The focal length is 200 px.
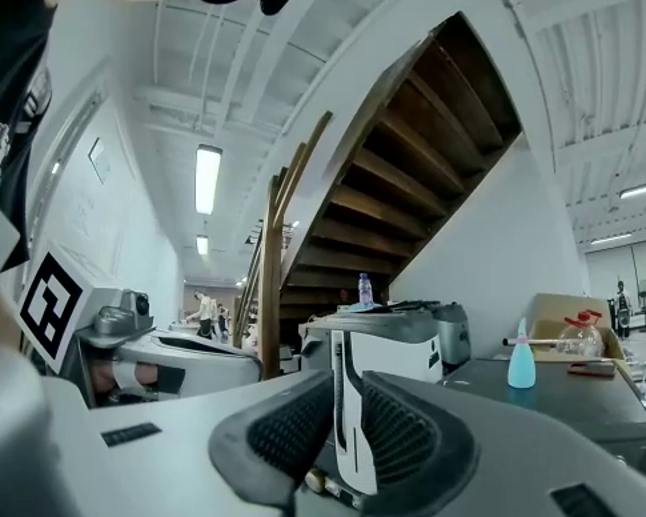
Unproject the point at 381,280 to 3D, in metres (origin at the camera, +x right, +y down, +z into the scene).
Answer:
(0.674, 0.252, 2.245)

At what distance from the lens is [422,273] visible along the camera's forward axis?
6.319ft

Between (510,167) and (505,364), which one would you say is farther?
(510,167)

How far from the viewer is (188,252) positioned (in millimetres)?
4596

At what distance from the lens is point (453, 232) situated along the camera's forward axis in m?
1.69

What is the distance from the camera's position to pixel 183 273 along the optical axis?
185.92 inches

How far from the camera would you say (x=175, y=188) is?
2.48m

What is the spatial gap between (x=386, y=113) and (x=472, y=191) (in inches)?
45.56

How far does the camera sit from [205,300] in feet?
13.13

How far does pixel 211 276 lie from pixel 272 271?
408.7cm

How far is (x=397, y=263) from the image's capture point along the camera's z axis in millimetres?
2149

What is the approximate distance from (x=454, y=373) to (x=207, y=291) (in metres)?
5.77

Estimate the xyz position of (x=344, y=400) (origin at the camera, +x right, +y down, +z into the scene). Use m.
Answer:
(0.078, 0.622, 0.762)

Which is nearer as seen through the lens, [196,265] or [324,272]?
[324,272]

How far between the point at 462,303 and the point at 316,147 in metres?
1.87

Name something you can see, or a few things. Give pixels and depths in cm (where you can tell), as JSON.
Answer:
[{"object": "blue bottle", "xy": [522, 364], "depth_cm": 36.3}, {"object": "washing machine", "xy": [580, 407]}, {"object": "distant white-and-black appliance", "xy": [373, 340], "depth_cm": 75.7}]

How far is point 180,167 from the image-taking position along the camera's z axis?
212.1cm

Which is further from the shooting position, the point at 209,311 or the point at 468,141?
the point at 209,311
